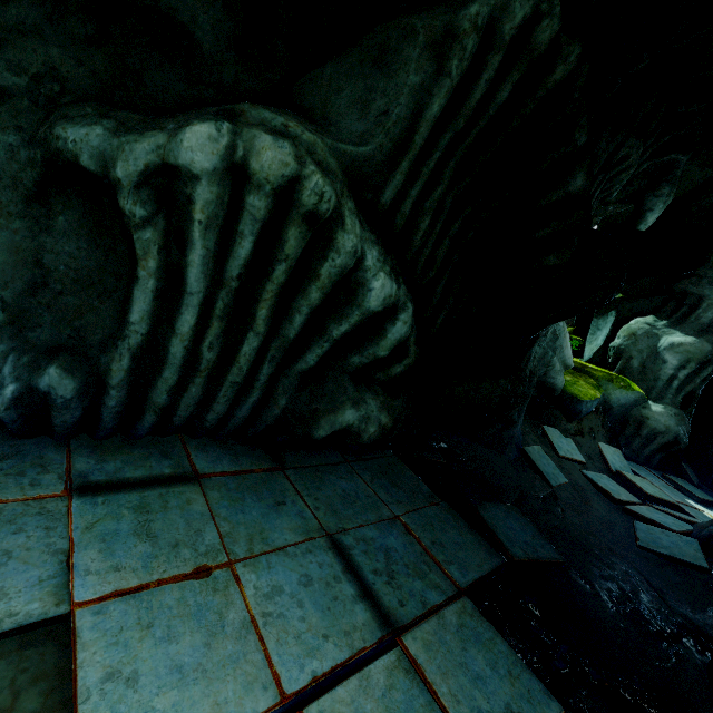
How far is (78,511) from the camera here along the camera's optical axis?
217 centimetres

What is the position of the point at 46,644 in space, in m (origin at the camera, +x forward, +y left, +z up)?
(1.62, 1.41, -1.31)

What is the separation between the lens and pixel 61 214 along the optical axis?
7.34 ft

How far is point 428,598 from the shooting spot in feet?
8.60

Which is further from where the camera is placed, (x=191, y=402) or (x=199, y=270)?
(x=191, y=402)

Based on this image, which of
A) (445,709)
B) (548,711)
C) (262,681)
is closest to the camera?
(262,681)

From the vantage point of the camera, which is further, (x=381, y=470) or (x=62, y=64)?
(x=381, y=470)

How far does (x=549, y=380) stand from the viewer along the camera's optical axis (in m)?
7.65

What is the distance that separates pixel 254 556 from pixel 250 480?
753mm

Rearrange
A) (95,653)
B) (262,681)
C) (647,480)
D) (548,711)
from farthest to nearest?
(647,480)
(548,711)
(262,681)
(95,653)

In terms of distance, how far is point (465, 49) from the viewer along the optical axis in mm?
2100

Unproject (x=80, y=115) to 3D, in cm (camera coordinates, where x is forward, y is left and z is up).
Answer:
(191, 148, 129)

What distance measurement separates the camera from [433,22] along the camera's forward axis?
2141 millimetres

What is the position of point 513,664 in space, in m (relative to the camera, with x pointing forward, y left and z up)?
(2.32, -1.02, -2.00)

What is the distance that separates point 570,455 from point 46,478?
27.0 ft

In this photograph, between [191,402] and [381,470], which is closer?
[191,402]

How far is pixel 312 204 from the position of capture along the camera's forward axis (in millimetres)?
2037

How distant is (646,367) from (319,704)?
10.9 metres

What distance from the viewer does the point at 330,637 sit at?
6.79 feet

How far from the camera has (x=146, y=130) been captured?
1.86 meters

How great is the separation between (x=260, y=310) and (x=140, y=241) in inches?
31.8

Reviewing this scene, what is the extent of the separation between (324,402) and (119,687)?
1.80 m

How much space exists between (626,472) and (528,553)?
5.76m
